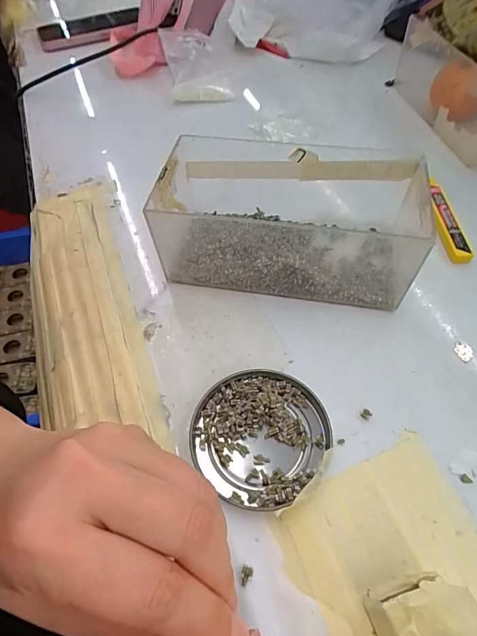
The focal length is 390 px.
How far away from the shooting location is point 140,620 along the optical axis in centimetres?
11.3

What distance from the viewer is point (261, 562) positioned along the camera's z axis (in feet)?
0.641

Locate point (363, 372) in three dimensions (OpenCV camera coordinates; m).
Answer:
(0.082, 0.036, 0.255)

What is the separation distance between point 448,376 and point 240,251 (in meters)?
0.165

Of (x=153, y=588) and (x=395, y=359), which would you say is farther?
(x=395, y=359)

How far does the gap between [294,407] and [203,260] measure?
5.14 inches

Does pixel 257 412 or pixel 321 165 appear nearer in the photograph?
pixel 257 412

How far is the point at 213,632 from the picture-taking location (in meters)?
0.127

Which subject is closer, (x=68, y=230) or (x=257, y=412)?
(x=257, y=412)

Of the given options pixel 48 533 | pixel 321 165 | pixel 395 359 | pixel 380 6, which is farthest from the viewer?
pixel 380 6

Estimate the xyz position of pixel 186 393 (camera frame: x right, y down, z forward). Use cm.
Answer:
(-3.3, 4.9, 25.0)

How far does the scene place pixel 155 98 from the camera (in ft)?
1.639

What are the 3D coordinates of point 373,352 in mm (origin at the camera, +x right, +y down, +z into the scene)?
(91, 24, 263)

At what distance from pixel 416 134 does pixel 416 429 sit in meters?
0.340

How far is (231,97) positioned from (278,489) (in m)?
0.430

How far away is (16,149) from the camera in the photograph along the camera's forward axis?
2.641 feet

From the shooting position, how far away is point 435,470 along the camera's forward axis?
0.218 meters

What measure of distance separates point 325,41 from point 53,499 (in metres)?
0.565

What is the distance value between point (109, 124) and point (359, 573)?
55.5 centimetres

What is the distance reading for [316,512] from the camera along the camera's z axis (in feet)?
0.682

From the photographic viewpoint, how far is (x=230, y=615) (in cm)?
13.5

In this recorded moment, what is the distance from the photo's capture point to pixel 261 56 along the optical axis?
1.714 feet

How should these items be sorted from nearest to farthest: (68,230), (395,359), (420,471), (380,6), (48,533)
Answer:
(48,533), (420,471), (395,359), (68,230), (380,6)
